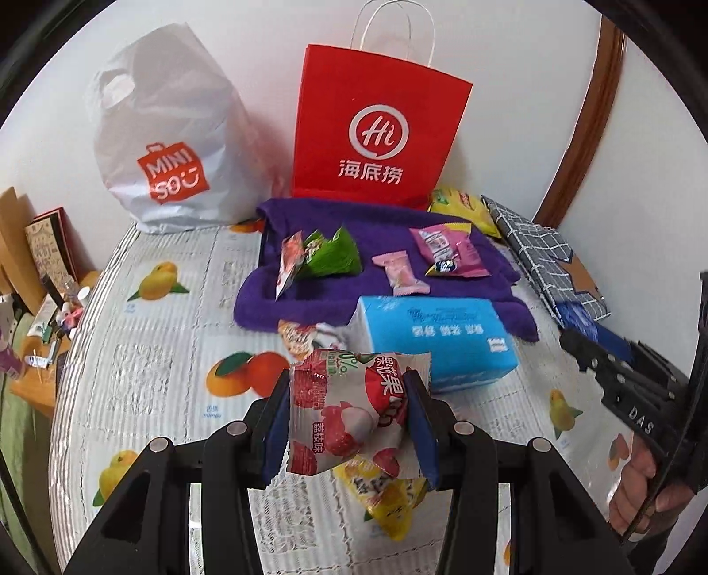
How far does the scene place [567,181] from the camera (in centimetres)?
49.3

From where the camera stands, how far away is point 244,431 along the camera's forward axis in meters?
0.072

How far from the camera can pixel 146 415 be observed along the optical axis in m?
0.182

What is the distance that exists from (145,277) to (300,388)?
1.021 ft

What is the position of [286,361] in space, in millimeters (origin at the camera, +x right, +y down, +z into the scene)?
(-60, 52, 252)

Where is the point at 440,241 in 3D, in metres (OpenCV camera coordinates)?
(0.120, -0.086, 0.338)

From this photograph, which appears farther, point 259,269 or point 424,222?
point 424,222

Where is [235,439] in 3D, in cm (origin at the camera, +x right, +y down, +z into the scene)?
(-3.3, 3.9, 6.8)

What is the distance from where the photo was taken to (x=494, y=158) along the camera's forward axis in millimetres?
486

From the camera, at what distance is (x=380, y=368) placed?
0.108 metres

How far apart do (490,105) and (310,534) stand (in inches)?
27.91

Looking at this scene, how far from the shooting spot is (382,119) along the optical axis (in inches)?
11.94

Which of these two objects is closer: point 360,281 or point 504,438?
point 504,438

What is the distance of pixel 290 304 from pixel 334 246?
8.6cm

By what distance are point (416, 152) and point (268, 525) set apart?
467 millimetres

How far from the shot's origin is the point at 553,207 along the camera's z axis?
0.563 meters

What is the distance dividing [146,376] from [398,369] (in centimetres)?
24.2

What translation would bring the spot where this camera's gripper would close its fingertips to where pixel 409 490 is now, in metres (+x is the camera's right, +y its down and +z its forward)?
(0.045, 0.102, 0.035)

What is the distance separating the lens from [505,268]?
1.163 ft

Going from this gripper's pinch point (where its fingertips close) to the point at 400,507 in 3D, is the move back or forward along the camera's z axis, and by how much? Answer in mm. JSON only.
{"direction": "forward", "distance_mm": 23}

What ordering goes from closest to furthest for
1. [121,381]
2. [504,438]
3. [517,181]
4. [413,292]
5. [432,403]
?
1. [432,403]
2. [121,381]
3. [504,438]
4. [413,292]
5. [517,181]

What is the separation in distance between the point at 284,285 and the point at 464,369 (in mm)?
178

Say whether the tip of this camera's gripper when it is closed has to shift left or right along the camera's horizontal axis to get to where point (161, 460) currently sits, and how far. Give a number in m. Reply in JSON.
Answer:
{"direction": "left", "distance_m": 0.053}

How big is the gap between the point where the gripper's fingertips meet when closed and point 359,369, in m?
0.026

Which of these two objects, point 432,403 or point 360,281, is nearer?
point 432,403

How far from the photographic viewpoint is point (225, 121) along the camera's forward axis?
24.1 centimetres

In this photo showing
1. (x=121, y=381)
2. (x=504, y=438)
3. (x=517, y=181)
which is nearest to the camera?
(x=121, y=381)
